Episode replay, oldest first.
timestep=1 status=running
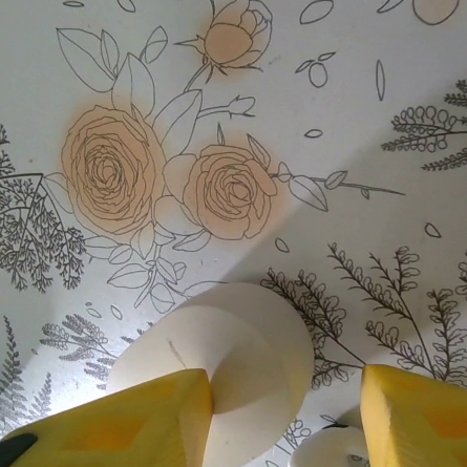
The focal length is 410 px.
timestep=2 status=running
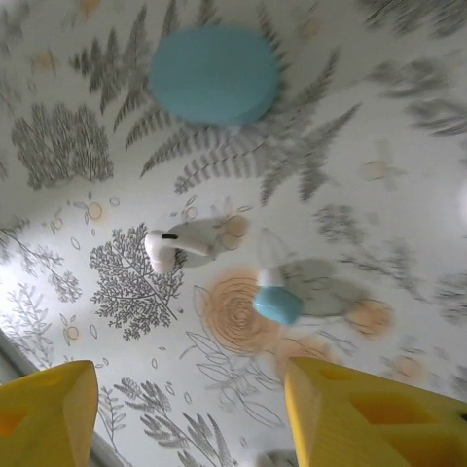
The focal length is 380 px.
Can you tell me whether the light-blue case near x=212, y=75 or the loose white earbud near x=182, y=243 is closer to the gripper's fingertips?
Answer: loose white earbud
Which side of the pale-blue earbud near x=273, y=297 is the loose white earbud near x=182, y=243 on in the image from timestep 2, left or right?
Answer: left
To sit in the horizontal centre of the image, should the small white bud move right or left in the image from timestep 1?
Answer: left
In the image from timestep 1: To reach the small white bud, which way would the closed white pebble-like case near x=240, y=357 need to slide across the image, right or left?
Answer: right
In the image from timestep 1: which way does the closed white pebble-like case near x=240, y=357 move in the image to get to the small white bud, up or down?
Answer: down
